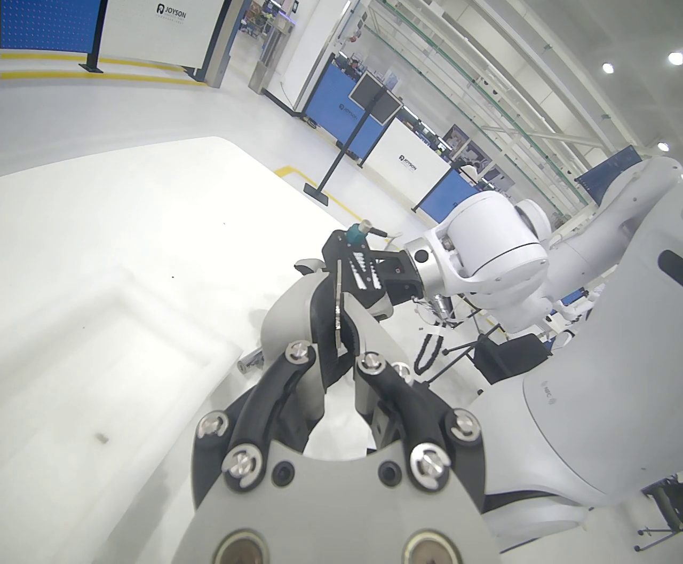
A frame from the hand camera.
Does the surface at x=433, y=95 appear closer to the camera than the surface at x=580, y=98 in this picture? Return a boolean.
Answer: False
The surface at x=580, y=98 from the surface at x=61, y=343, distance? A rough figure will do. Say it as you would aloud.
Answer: Five thousand six hundred twenty millimetres.
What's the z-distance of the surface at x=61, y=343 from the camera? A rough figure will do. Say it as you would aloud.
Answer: Two hundred ten millimetres.
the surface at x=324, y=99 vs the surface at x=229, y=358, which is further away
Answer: The surface at x=324, y=99.
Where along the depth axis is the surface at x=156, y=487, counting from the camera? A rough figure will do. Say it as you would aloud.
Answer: Two hundred three millimetres.
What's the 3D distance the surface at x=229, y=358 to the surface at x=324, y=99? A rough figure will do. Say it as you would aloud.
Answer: Four thousand five hundred eighty-three millimetres.
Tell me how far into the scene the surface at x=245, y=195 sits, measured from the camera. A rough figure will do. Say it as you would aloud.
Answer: Five hundred seventy-five millimetres.
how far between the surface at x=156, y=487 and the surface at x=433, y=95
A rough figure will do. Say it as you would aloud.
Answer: Six thousand four hundred twenty-one millimetres.
